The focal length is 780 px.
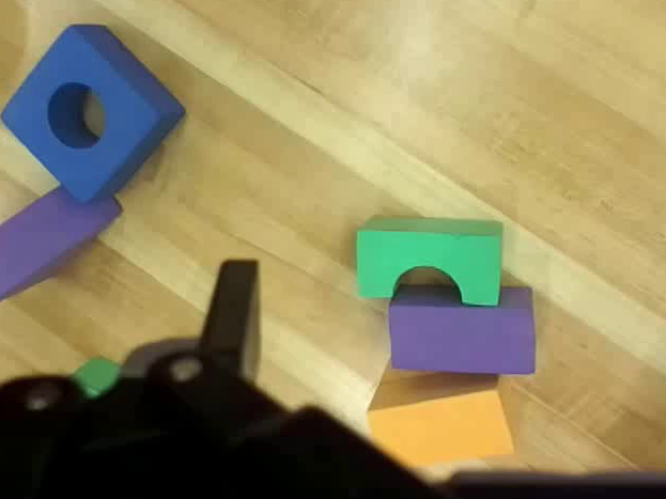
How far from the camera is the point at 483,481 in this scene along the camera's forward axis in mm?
98

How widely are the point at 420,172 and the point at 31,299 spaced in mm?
286

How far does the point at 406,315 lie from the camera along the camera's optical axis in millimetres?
433

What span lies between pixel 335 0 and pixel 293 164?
0.098 meters

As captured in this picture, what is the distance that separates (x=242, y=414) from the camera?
0.343 feet

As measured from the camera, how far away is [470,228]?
0.431 meters

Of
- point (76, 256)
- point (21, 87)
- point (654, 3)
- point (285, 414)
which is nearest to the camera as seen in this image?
point (285, 414)

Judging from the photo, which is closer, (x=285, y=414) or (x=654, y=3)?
(x=285, y=414)

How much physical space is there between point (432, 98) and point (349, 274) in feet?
0.384

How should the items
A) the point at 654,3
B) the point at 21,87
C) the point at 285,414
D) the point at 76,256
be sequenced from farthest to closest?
the point at 76,256 > the point at 21,87 > the point at 654,3 > the point at 285,414

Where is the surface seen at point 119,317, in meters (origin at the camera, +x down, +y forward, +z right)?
(0.045, 0.529, -0.143)

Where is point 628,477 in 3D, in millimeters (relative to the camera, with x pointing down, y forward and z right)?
(28, 100, 37)

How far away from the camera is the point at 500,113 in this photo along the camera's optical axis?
0.428 metres

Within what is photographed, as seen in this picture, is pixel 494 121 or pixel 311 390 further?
pixel 311 390

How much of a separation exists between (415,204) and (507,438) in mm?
140

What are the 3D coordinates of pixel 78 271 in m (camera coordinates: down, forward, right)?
(0.015, 0.527, -0.171)

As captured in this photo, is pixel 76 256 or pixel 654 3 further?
pixel 76 256

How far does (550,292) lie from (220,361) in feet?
1.173

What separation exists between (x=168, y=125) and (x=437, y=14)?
17.2 cm

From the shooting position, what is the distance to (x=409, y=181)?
45.2 centimetres

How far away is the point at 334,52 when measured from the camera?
444 mm

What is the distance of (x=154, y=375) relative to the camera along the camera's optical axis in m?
0.113

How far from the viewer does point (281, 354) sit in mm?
504
